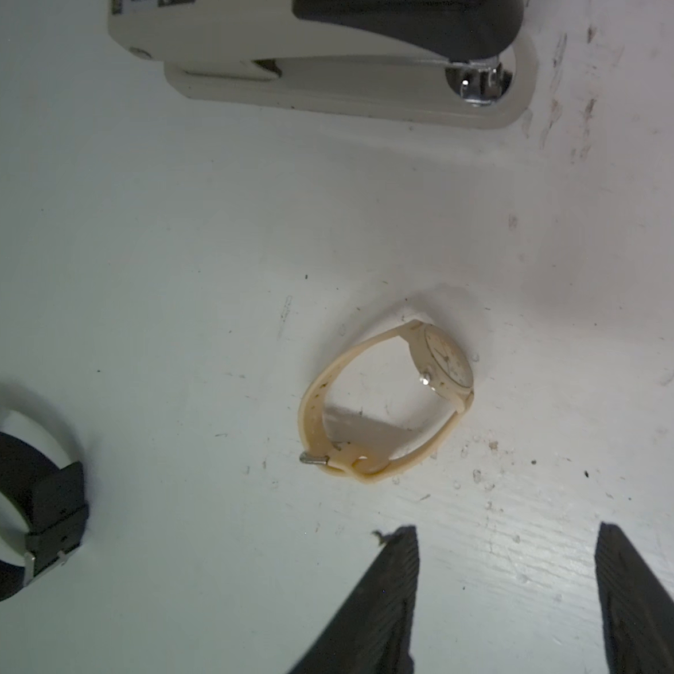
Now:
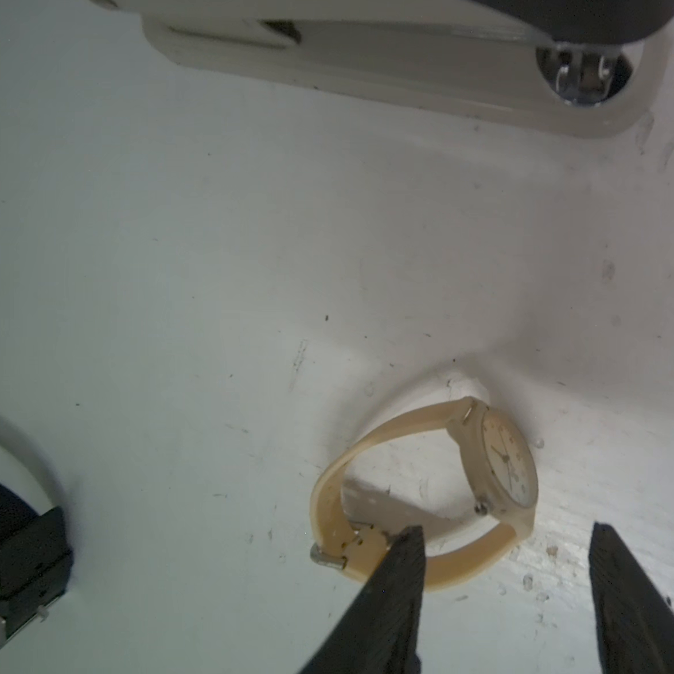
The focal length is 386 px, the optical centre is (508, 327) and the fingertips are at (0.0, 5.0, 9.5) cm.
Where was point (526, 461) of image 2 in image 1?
[465, 368]
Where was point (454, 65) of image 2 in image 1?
[390, 83]
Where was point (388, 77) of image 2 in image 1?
[345, 95]
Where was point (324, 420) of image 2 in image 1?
[306, 359]
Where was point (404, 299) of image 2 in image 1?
[364, 256]
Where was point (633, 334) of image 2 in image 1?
[535, 265]
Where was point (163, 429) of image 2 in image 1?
[172, 384]
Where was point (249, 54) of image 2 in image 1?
[243, 86]
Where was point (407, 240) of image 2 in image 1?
[364, 212]
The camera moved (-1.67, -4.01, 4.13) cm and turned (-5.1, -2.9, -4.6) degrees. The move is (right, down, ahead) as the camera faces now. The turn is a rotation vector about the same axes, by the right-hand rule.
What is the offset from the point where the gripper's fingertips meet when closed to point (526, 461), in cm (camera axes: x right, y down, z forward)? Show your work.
Match in image 1: (465, 368)
Lens distortion: small
Corrected for the turn = (465, 368) rotated by (5.1, 2.9, 4.6) degrees = (483, 331)
Parallax in y = 331 - 461 = -130 px
Pixels from centre = 331 - 327 = 4 px
Depth = (focal length · move down - pixels from centre · move ahead) / parallax = (386 · (-4.01) - 4 · 4.13) / (-130) = (-1547.86 - 16.52) / (-130) = -1564.38 / (-130) = 12.0 cm
Right of the camera ≈ 0.6 cm
Down from the camera ≈ 3.9 cm
Offset = (right, down, depth) - fingertips = (0.6, 3.9, 12.0) - (0.0, 5.0, 9.5) = (0.6, -1.1, 2.5) cm
Would closing now pinch that exact spot? no
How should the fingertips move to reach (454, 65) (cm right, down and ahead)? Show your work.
Match in image 1: (390, 83)
Lens distortion: small, but non-square pixels can throw off triangulation
Depth ≈ 10.2 cm
Right of the camera ≈ -1.4 cm
Down from the camera ≈ -6.5 cm
Offset = (right, down, depth) - fingertips = (-1.4, -6.5, 10.2) - (0.0, 5.0, 9.5) = (-1.4, -11.5, 0.7) cm
Would closing now pinch that exact spot? no
